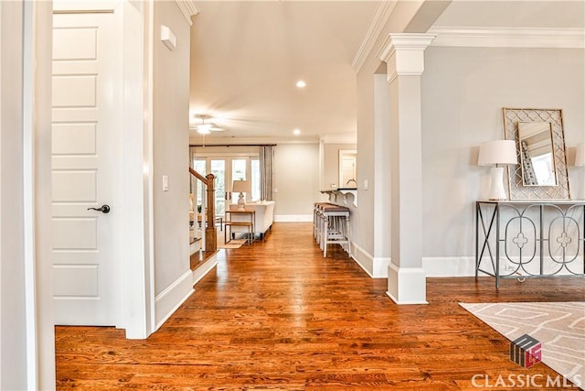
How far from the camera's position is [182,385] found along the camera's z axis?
4.74ft

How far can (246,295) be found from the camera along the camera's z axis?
2703 mm

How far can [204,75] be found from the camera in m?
4.27

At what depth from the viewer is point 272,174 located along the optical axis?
29.9 ft

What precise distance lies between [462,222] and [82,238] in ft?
12.0

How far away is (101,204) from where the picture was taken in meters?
2.03

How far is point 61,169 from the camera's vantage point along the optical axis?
6.69 feet

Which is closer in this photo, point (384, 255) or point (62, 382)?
point (62, 382)

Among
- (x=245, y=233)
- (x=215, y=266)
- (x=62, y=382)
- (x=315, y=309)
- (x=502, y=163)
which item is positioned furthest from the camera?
(x=245, y=233)

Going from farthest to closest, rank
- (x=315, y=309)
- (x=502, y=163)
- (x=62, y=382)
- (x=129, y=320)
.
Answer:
(x=502, y=163) > (x=315, y=309) > (x=129, y=320) > (x=62, y=382)

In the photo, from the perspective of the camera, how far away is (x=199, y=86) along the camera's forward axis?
15.5ft

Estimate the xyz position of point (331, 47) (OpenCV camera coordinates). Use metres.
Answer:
(0.47, -1.81, 3.45)

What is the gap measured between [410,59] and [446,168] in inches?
52.8

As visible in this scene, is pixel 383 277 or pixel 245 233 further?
pixel 245 233

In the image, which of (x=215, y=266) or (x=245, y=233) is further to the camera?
(x=245, y=233)

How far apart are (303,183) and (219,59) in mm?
5973

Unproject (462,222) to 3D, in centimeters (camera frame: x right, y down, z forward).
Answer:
(193, 30, 320)

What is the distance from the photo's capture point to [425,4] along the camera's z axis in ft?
6.71

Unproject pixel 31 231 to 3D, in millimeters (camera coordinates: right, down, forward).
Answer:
(-870, 119, 941)

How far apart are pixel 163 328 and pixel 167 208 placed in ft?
2.94

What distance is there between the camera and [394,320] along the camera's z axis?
214 cm

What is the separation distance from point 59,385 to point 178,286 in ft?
3.40

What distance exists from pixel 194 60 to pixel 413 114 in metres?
2.95
